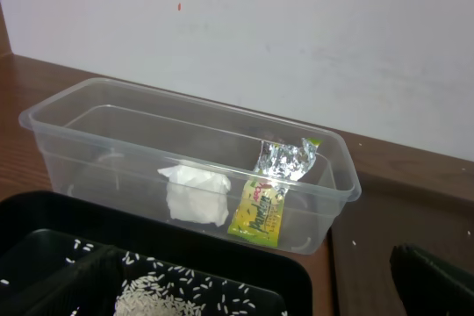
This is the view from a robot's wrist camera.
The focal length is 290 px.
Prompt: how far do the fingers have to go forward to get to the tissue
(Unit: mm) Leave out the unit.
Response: 157

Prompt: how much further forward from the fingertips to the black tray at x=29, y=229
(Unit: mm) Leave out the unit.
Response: 131

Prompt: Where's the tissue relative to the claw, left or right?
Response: left

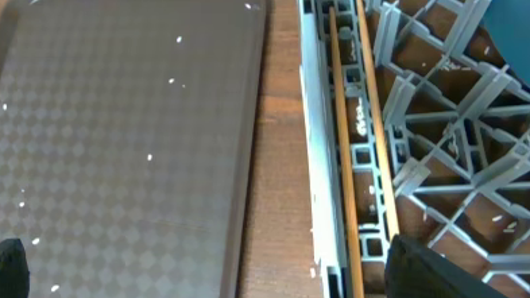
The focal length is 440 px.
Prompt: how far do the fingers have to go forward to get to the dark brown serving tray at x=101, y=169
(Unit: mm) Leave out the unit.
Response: 273

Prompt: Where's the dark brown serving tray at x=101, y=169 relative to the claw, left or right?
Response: left

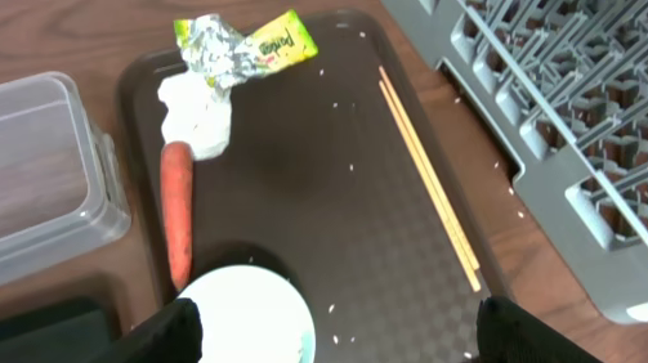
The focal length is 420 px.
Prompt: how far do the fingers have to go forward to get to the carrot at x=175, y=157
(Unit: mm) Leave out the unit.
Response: 285

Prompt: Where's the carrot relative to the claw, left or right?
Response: left

